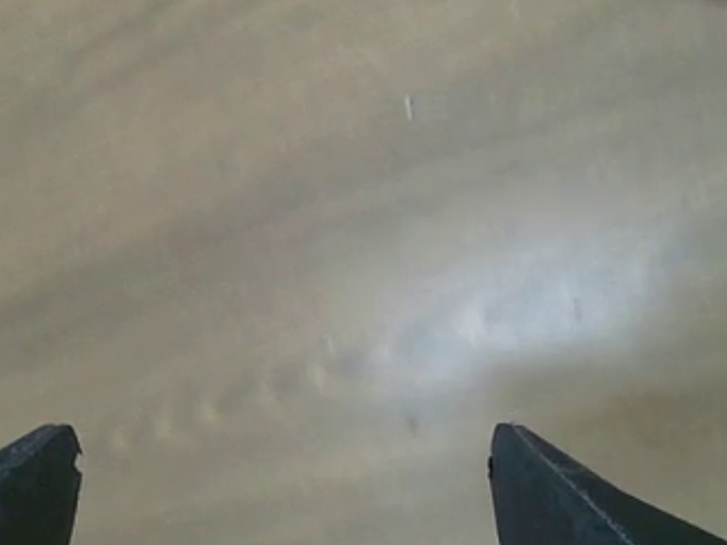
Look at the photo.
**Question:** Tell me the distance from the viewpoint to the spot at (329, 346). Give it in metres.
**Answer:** 0.327 metres

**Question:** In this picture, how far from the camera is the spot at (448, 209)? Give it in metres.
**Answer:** 0.314 metres

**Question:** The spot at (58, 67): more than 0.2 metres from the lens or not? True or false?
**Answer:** true

